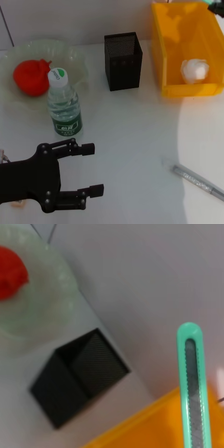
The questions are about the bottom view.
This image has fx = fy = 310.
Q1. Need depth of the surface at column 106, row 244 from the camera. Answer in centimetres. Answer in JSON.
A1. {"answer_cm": 48.9}

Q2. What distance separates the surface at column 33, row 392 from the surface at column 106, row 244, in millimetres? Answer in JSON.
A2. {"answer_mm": 247}

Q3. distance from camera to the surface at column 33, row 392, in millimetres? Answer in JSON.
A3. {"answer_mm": 423}

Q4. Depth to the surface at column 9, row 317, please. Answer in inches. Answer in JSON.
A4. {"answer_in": 18.8}

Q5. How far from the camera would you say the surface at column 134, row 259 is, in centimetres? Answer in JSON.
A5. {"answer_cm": 46.0}

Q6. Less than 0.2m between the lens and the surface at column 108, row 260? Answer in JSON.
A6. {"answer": false}

